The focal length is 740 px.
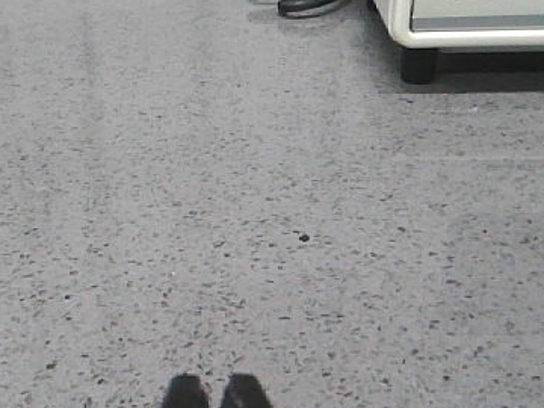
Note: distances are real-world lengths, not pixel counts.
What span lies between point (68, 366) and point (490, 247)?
14.8 cm

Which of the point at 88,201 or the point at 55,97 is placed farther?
the point at 55,97

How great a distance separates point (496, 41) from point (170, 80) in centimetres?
17.0

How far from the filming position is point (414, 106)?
373mm

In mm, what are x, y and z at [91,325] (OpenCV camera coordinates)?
(-56, 38, 225)

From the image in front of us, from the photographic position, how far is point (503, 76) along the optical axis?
0.407m

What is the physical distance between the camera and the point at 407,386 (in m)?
0.205

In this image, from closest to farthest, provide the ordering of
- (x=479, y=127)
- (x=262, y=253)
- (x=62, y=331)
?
(x=62, y=331)
(x=262, y=253)
(x=479, y=127)

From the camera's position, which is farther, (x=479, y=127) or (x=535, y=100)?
(x=535, y=100)

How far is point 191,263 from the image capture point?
25.5 cm

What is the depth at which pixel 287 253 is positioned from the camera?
0.261 m

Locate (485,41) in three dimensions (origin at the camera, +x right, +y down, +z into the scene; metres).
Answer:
(0.097, -0.074, 0.351)

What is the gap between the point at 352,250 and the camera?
26.3 cm

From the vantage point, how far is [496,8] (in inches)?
14.36

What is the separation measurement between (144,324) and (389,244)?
93 mm

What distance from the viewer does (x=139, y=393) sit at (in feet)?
0.657

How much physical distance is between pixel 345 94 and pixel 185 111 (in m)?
0.083

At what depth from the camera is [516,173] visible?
31.1 centimetres

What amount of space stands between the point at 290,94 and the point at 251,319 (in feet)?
0.614

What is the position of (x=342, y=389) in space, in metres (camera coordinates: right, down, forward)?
(0.019, 0.050, 0.203)

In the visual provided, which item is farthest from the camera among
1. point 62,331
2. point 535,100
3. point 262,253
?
point 535,100

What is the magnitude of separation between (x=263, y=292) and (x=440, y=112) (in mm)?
168

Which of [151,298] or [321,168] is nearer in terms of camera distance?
[151,298]
